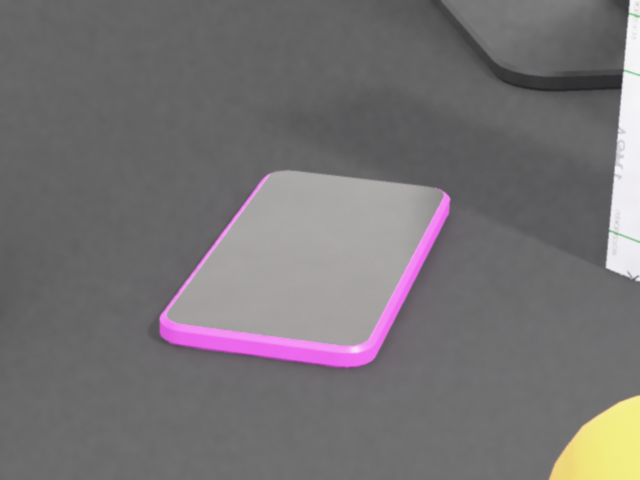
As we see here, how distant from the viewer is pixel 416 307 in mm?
801

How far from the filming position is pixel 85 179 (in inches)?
35.72

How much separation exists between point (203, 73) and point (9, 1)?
5.92 inches

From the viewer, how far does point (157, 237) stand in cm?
85.3

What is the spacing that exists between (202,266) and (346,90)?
235mm

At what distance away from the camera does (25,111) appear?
0.98m

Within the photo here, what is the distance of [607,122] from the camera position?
0.99 meters

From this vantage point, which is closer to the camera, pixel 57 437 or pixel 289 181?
pixel 57 437

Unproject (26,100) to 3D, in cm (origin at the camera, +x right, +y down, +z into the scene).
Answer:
(-13.3, -6.3, 99.5)

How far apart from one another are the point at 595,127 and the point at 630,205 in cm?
17.0

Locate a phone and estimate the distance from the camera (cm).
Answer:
(309, 270), 80.8 cm

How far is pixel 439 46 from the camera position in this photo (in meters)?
1.09

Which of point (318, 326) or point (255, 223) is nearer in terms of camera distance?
point (318, 326)

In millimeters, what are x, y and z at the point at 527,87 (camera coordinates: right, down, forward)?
(97, -72, 1030)

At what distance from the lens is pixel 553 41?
3.507ft

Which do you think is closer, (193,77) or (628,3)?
(193,77)

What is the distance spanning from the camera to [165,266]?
2.715ft

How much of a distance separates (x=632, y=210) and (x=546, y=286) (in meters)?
0.04
